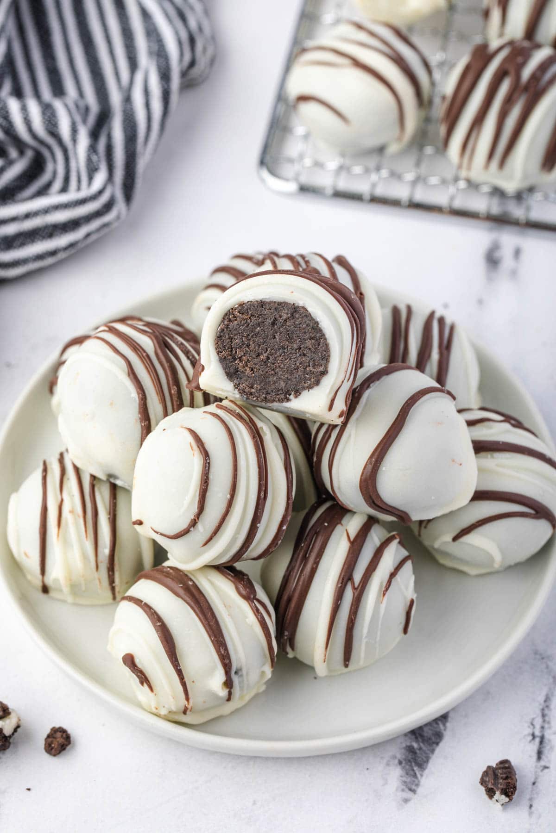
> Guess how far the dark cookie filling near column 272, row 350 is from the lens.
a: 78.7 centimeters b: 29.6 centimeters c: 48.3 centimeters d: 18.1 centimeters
b: 29.6 centimeters
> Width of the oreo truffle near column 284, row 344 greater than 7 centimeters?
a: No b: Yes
a: No
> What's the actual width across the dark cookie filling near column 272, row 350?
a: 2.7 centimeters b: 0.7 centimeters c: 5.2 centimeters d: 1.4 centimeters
a: 2.7 centimeters
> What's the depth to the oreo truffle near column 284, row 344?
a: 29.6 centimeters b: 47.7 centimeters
a: 29.6 centimeters
